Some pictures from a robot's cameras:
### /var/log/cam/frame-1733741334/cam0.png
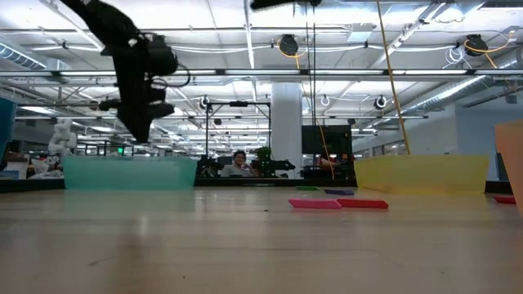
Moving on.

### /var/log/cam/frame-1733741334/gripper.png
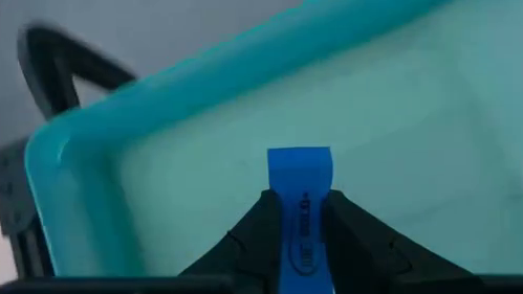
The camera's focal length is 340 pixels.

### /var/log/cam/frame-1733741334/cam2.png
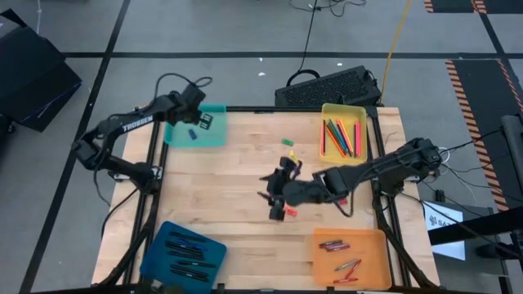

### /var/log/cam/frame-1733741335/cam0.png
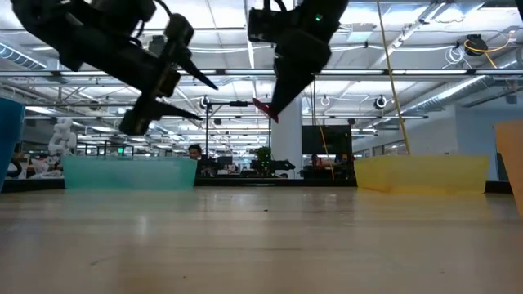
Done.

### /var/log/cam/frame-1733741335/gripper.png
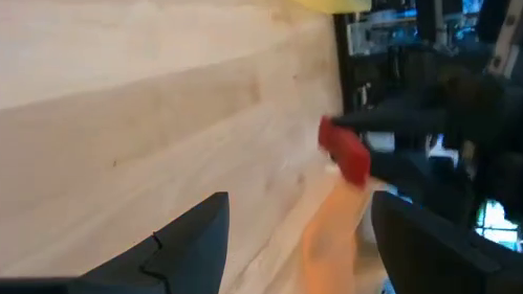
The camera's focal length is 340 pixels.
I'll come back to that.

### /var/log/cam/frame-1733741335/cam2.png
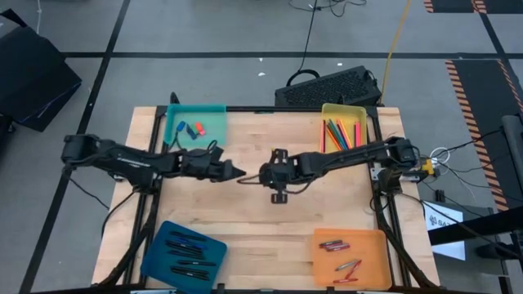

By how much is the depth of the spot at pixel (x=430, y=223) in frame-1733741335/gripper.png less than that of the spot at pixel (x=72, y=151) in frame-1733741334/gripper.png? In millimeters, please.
128 mm.

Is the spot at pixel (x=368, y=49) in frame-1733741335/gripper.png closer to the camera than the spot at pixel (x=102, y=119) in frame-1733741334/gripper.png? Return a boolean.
False

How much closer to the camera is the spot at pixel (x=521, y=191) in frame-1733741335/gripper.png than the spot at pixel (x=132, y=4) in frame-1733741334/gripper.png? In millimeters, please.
1110 mm.

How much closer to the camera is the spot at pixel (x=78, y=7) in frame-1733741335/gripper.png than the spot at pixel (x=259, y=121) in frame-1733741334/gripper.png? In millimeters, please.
40 mm.

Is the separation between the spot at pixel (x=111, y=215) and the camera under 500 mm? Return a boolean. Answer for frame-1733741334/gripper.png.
True

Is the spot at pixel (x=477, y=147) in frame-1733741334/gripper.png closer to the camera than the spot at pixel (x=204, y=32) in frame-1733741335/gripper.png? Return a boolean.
True

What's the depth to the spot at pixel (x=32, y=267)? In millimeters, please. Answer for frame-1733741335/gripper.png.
162 mm.

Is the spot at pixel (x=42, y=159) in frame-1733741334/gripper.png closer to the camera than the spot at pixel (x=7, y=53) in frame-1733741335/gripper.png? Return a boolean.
False

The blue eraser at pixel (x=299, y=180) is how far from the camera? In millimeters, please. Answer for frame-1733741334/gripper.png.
98 mm.

